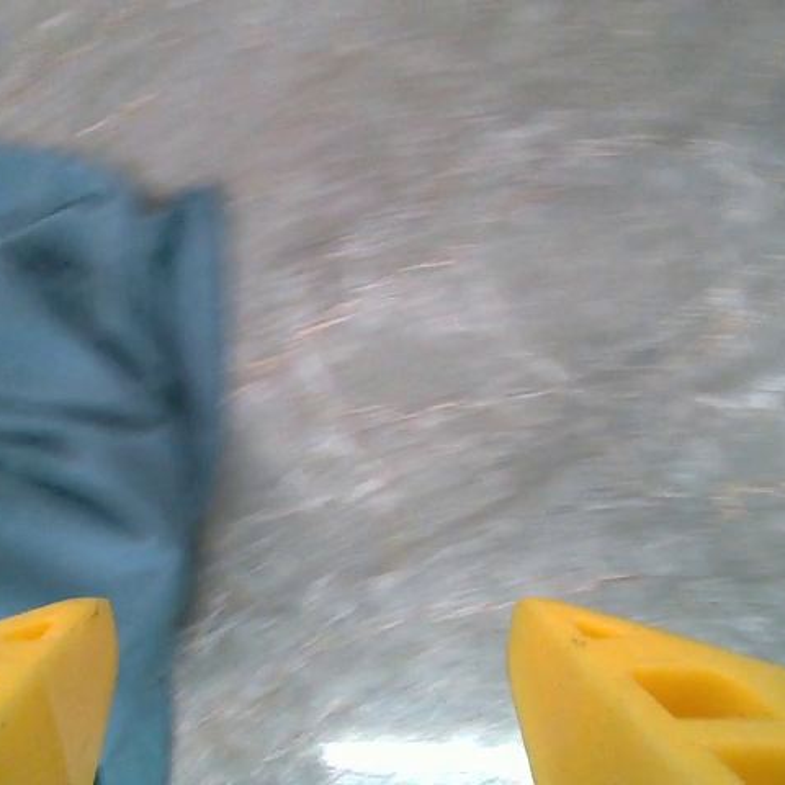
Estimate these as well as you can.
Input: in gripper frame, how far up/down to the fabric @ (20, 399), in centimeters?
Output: 3.9 cm down
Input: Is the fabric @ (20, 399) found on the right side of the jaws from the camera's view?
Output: Nope
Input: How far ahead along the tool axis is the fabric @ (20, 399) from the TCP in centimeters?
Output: 14.9 cm
